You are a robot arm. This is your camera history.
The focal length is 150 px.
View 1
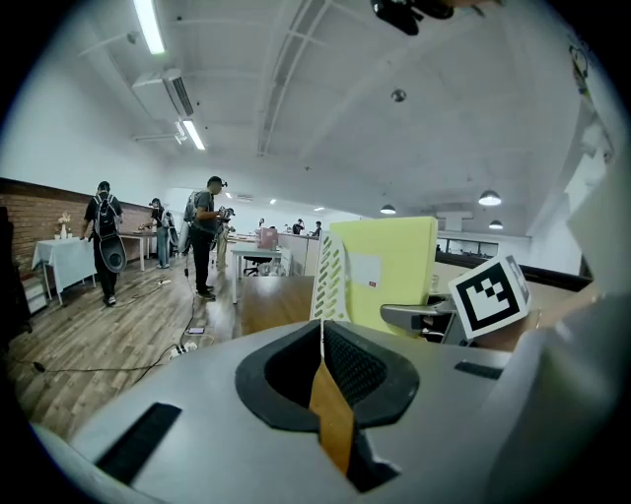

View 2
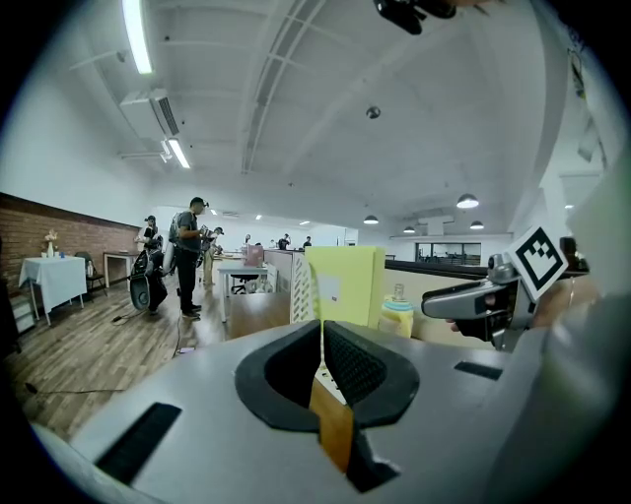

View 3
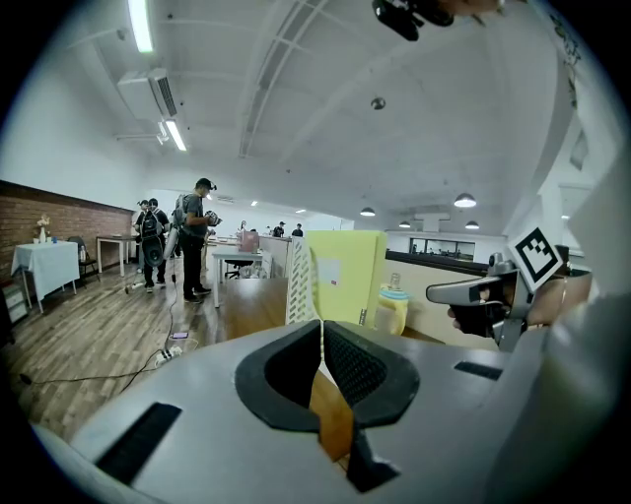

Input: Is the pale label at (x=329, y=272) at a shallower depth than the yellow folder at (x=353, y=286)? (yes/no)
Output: No
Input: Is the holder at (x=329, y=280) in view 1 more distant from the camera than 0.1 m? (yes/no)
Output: Yes
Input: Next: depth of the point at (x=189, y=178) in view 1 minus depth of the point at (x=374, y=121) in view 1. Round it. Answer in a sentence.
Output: The point at (x=189, y=178) in view 1 sits 1.0 m further back.
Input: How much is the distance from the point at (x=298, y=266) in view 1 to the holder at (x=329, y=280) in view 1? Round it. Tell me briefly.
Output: About 1.5 m, straight-line.
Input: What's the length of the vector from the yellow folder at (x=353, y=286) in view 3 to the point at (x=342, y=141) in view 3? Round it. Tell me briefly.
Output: Estimated: 4.2 m.
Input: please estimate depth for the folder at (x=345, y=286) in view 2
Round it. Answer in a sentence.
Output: I'd say 0.3 m.
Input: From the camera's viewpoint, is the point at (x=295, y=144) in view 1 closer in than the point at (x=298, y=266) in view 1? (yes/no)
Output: No
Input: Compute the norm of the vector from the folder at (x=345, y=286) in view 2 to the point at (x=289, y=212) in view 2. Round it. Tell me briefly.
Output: Close to 5.1 m.
